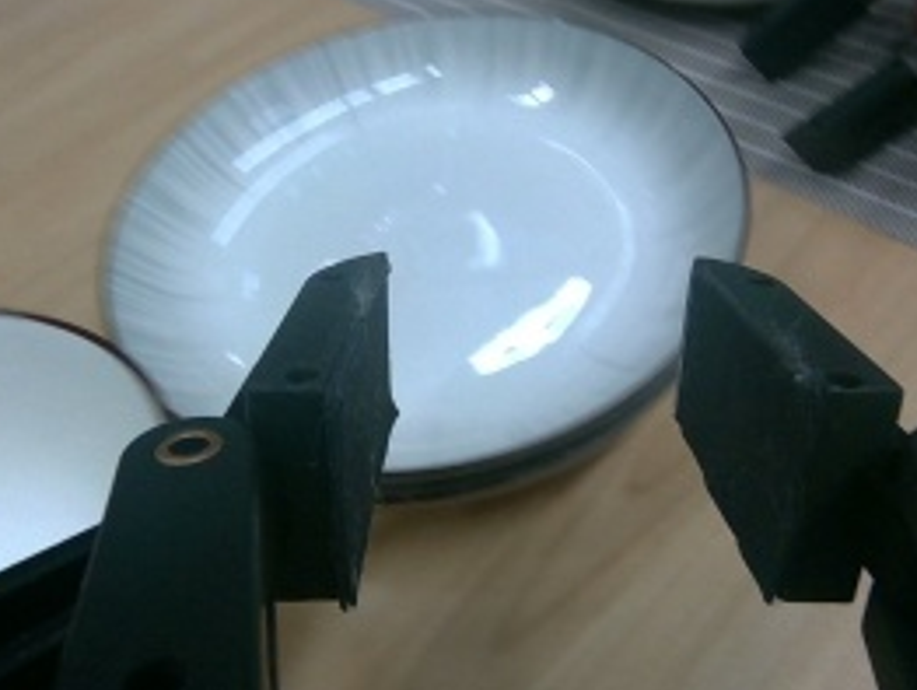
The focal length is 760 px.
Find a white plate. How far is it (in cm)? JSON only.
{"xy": [498, 148], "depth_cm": 26.4}
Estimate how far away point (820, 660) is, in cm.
16.2
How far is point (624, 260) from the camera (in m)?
0.225
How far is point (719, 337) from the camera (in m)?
0.093
